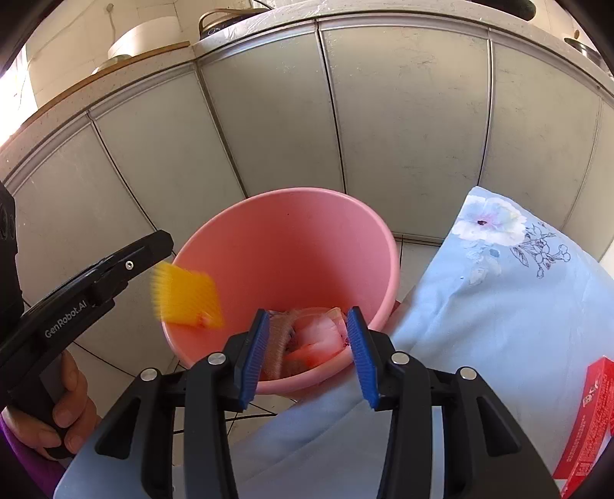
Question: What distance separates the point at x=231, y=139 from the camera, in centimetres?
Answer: 67.9 cm

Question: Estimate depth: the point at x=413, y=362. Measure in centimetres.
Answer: 7.2 cm

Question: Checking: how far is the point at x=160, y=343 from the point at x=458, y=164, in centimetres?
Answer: 96.2 cm

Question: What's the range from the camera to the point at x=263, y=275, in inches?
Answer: 13.3 in

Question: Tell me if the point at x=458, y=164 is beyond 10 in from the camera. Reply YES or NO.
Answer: YES

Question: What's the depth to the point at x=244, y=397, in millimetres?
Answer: 65 mm

